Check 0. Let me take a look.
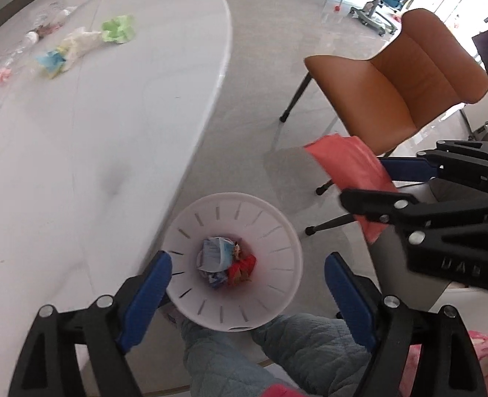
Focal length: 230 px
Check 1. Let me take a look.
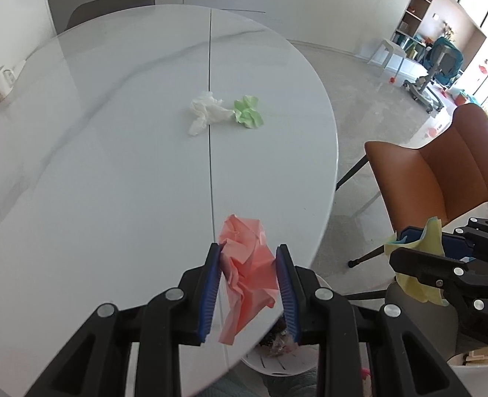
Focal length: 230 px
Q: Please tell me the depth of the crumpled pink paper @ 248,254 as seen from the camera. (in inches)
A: 4.5
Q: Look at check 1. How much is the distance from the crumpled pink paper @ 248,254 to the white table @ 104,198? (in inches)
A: 9.8
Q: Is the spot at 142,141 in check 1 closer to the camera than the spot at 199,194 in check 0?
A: Yes.
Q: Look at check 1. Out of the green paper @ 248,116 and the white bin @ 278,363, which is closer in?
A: green paper
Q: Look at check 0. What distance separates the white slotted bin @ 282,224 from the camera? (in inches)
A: 17.0
